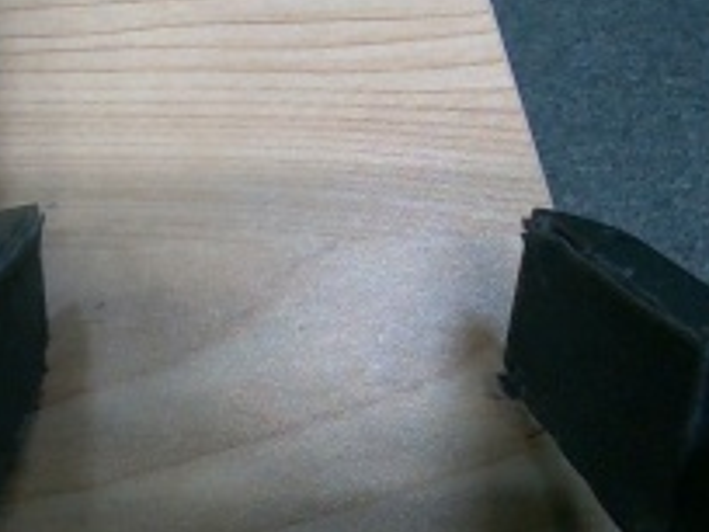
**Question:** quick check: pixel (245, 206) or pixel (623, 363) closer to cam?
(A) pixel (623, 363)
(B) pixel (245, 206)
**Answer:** A

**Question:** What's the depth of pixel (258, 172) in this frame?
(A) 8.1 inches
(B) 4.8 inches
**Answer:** B

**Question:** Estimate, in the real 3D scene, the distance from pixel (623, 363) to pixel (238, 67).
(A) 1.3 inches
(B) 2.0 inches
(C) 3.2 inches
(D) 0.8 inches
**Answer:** C

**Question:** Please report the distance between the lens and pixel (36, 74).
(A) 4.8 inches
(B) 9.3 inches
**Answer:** A

